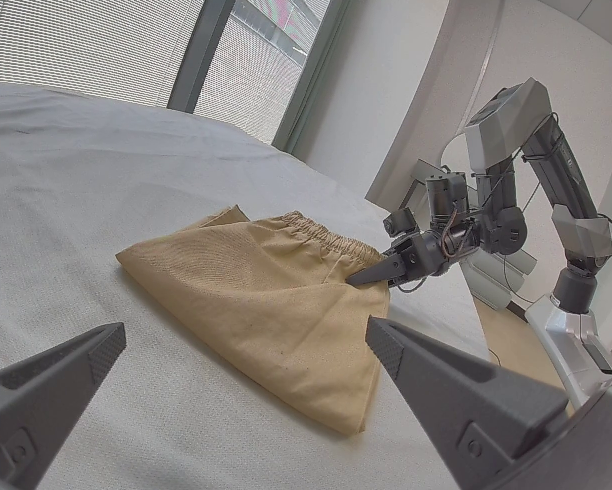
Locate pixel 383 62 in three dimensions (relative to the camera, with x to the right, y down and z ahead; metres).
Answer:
(0.672, -1.352, 1.701)

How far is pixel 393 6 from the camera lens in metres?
1.518

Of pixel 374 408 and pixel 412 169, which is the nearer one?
pixel 374 408

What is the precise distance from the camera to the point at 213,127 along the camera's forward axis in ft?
3.628

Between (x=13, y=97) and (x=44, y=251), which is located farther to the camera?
(x=13, y=97)

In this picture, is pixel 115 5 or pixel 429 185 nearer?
pixel 429 185

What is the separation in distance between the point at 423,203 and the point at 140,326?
255.1 centimetres

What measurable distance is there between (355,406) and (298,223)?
0.242m

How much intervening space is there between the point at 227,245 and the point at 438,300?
458 mm

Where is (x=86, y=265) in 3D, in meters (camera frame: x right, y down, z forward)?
(-0.190, 0.027, 0.178)

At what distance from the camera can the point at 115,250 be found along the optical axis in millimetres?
212

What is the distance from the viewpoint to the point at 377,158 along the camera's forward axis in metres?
1.950

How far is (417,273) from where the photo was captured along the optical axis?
0.321 metres

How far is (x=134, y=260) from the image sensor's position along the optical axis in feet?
0.628

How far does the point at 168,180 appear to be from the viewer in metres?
0.396

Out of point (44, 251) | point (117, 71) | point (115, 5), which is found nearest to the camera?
point (44, 251)

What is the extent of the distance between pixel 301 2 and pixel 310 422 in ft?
7.180

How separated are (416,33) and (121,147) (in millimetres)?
2205

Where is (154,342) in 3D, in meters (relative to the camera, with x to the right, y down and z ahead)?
(-0.109, 0.079, 0.172)

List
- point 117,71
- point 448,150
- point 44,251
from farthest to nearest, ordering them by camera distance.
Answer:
point 448,150, point 117,71, point 44,251

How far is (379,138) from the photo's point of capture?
6.238 ft

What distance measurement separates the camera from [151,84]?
39.36 inches

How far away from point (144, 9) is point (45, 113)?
85.3 cm
